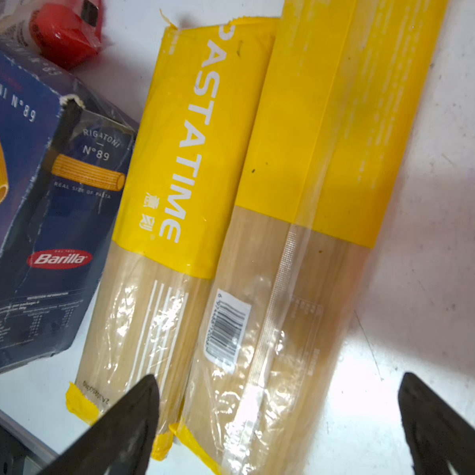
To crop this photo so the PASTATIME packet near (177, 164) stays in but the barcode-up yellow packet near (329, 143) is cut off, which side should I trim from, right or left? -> Right.
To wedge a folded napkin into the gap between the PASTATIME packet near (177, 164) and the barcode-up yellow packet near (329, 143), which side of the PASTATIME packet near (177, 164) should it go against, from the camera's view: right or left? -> Right.
